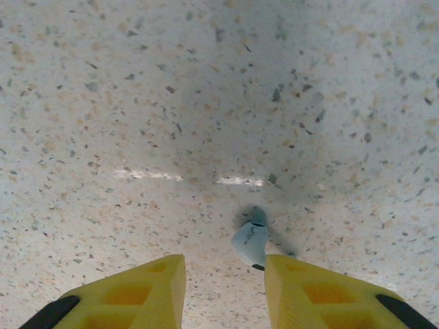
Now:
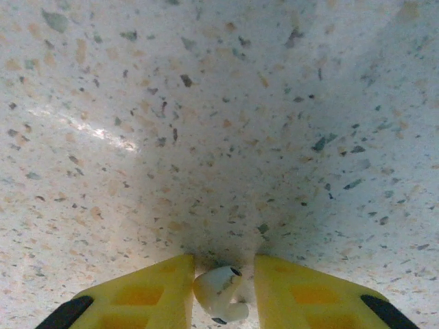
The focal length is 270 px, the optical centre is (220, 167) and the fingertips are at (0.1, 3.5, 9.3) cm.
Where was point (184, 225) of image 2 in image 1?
[214, 195]
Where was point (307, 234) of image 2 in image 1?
[310, 171]
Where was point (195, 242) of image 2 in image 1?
[228, 208]
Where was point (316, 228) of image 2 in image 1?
[314, 164]
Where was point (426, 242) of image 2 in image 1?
[422, 144]
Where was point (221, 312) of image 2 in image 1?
[257, 259]
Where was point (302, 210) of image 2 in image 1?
[293, 152]
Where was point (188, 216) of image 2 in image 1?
[214, 186]
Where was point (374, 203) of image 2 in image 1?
[349, 125]
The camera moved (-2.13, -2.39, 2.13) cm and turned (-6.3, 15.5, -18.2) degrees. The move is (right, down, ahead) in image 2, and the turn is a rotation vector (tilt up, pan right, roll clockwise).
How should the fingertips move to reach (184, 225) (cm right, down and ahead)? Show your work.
Match in image 1: (214, 195)
Lens distortion: small
Without the rotation = (214, 195) rotated by (6.3, -15.5, 18.2) degrees = (136, 151)
Disparity in y = 151 - 225 = -74 px
Pixels from centre = 151 - 167 = -16 px
Depth = (focal length * move down - pixels from centre * move ahead) / disparity = (270 * (-2.39) - (-16) * 2.13) / (-74) = (-645.3 - (-34.08)) / (-74) = -611.22 / (-74) = 8.3 cm
Right of the camera = (x - centre x) * depth / focal length = (184 - 220) * 8.3 / 270 = -1.1 cm
Down from the camera = (y - centre y) * depth / focal length = (225 - 167) * 8.3 / 270 = 1.8 cm
Offset = (right, down, depth) - fingertips = (-1.1, 1.8, 8.3) - (0.1, 3.5, 9.3) = (-1.2, -1.7, -1.0) cm
Would closing now pinch that exact spot? no
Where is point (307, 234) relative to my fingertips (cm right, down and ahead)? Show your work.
Match in image 1: (310, 171)
Lens distortion: small
Without the rotation = (310, 171) rotated by (6.3, -15.5, 18.2) degrees = (234, 157)
Disparity in y = 157 - 234 = -77 px
Pixels from centre = 157 - 167 = -10 px
Depth = (focal length * move down - pixels from centre * move ahead) / disparity = (270 * (-2.39) - (-10) * 2.13) / (-77) = (-645.3 - (-21.3)) / (-77) = -624 / (-77) = 8.1 cm
Right of the camera = (x - centre x) * depth / focal length = (307 - 220) * 8.1 / 270 = 2.6 cm
Down from the camera = (y - centre y) * depth / focal length = (234 - 167) * 8.1 / 270 = 2.0 cm
Offset = (right, down, depth) - fingertips = (2.6, 2.0, 8.1) - (0.1, 3.5, 9.3) = (2.5, -1.5, -1.2) cm
Would closing now pinch that exact spot? maybe
